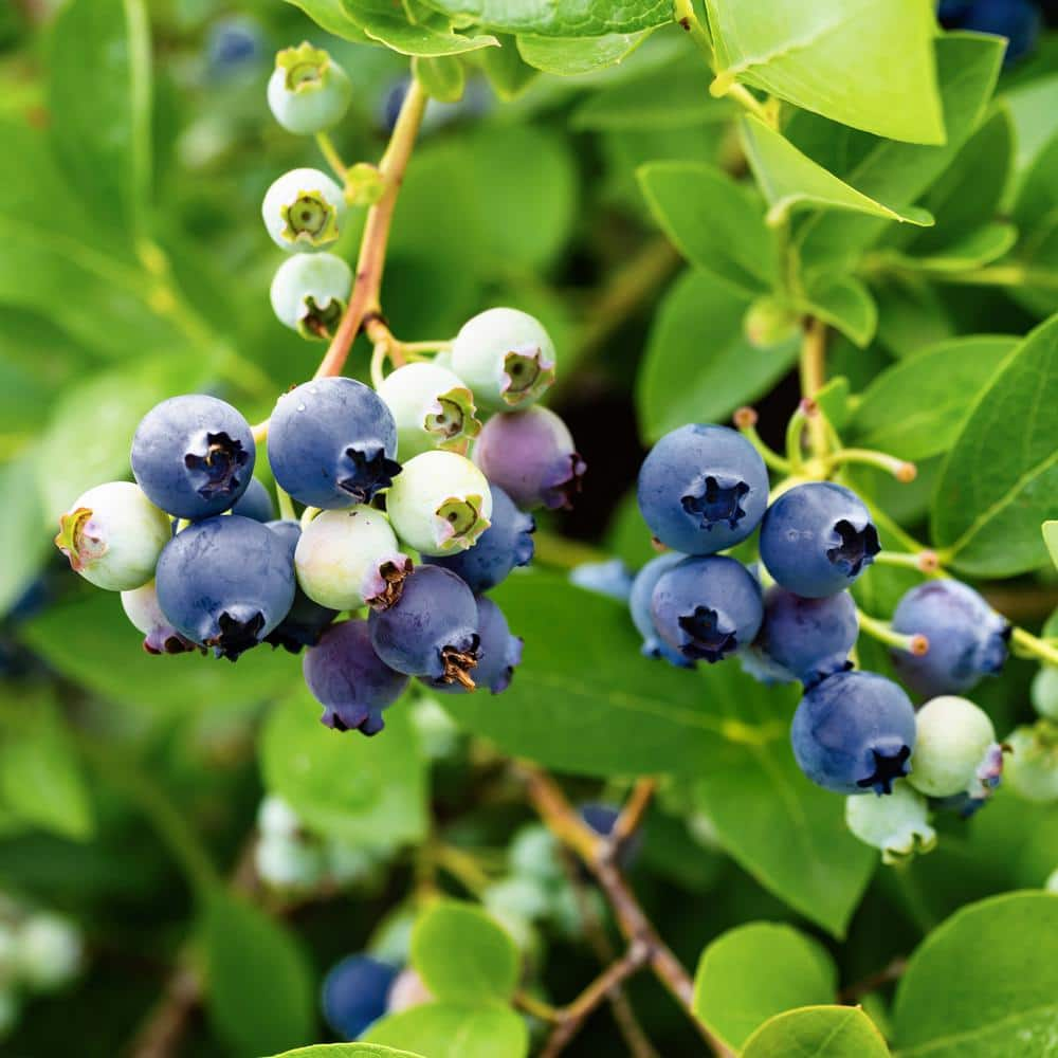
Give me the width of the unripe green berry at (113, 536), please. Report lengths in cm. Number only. 1.2
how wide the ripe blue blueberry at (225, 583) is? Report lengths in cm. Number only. 1.5
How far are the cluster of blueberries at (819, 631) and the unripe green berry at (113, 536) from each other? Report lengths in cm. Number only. 8.4
